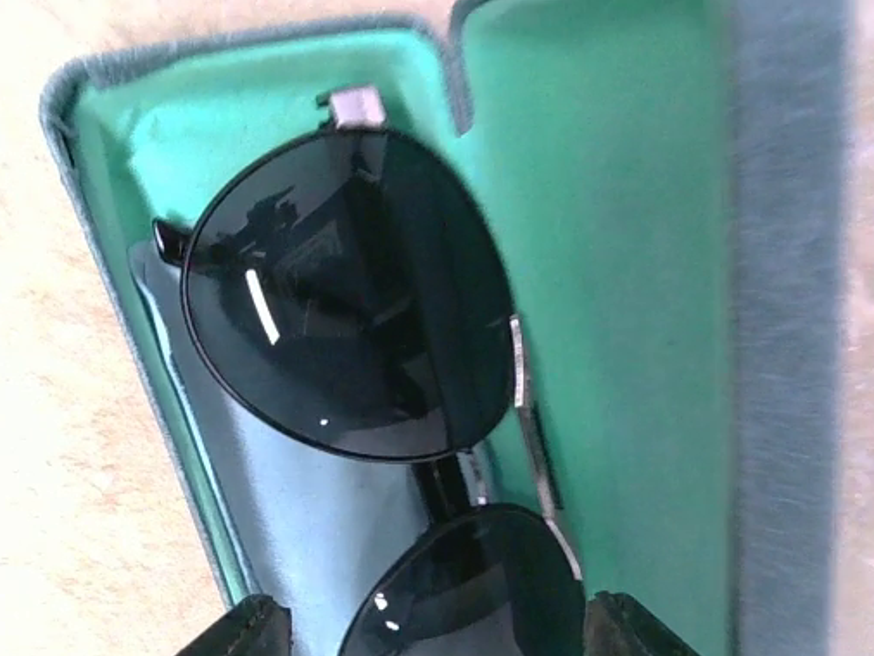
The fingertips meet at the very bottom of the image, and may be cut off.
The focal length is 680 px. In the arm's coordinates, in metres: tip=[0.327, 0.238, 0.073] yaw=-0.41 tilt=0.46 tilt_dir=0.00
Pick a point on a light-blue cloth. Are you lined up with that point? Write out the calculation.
Light-blue cloth: pixel (323, 522)
Spot straight below the gripper: (329, 482)
Gap right in the image ≈ -0.001 m
Gap up in the image ≈ -0.009 m
Image right, in the arm's axes = (cos(yaw), sin(yaw)) = (cos(-0.41), sin(-0.41)) = (0.917, -0.399)
Image up, in the arm's axes = (-sin(yaw), cos(yaw)) = (0.399, 0.917)
Move = gap right · image right + gap up · image up = -0.001 · (0.917, -0.399) + (-0.009) · (0.399, 0.917) = (-0.005, -0.008) m
Goal = tip + move = (0.327, 0.238) + (-0.005, -0.008) = (0.322, 0.230) m
Length of the move = √((-0.005)² + (-0.008)²) = 0.009 m
Lined up (within 0.02 m)? 0.009 < 0.02, so yes
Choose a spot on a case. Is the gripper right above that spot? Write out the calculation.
Case: pixel (147, 132)
Spot straight below the gripper: (329, 482)
Gap right in the image ≈ -0.029 m
Gap up in the image ≈ 0.070 m
Image right, in the arm's axes = (cos(yaw), sin(yaw)) = (cos(-0.41), sin(-0.41)) = (0.917, -0.399)
Image up, in the arm's axes = (-sin(yaw), cos(yaw)) = (0.399, 0.917)
Move = gap right · image right + gap up · image up = -0.029 · (0.917, -0.399) + 0.070 · (0.399, 0.917) = (0.001, 0.076) m
Goal = tip + move = (0.327, 0.238) + (0.001, 0.076) = (0.328, 0.314) m
Length of the move = √(0.001² + 0.076²) = 0.076 m
Lined up (within 0.02 m)? 0.076 ≥ 0.02, so no
